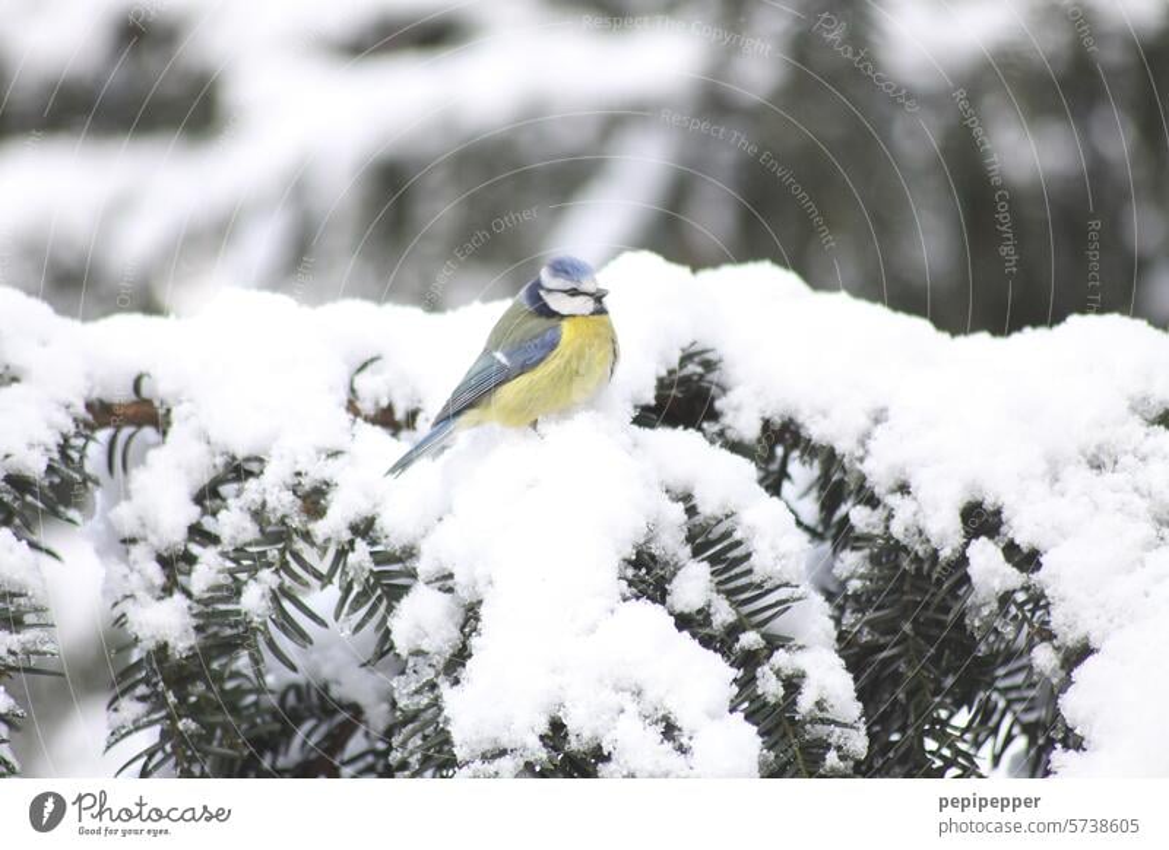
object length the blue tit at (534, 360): 10 cm
